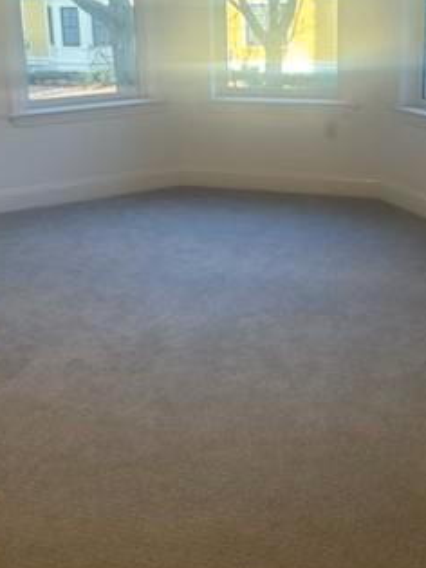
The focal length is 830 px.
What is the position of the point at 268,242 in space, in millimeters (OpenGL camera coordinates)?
(293, 225, -4444)

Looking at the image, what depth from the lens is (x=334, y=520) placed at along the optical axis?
2364 mm

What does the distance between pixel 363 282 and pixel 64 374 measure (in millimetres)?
1504

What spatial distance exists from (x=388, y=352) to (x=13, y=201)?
2.77 m

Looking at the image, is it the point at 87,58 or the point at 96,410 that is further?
the point at 87,58

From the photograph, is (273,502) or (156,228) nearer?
(273,502)

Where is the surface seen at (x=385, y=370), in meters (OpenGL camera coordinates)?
(0.63, -0.31, -3.12)

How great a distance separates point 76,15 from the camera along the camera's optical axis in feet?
16.4

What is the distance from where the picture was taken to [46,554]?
2.27 m

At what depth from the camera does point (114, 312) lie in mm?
3658

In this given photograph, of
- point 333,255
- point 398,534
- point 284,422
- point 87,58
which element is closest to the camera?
point 398,534

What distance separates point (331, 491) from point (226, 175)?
3.24 meters

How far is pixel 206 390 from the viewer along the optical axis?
301 centimetres

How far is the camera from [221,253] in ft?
14.1

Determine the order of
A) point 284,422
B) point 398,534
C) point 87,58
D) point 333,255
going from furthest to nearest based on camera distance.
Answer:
point 87,58
point 333,255
point 284,422
point 398,534

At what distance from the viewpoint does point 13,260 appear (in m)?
4.29

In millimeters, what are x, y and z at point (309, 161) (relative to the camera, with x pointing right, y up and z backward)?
(613, 779, -5234)

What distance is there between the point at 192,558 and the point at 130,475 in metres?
0.41

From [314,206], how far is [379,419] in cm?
240

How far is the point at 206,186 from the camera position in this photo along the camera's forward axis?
5462 millimetres

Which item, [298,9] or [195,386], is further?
[298,9]

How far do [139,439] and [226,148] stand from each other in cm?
300

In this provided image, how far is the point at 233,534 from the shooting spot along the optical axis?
7.60 ft
